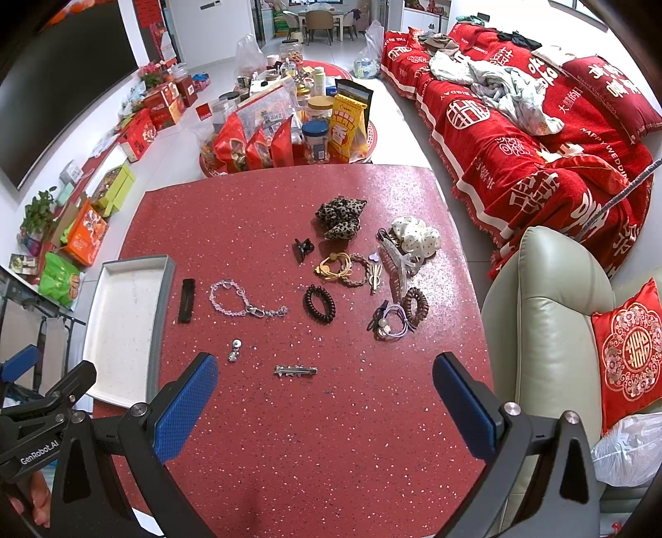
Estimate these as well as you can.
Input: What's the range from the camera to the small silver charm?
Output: 0.370 meters
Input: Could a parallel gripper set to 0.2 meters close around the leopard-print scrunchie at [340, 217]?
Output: yes
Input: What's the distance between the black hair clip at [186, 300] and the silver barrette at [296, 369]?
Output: 0.231 meters
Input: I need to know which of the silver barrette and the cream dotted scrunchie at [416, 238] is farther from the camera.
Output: the cream dotted scrunchie
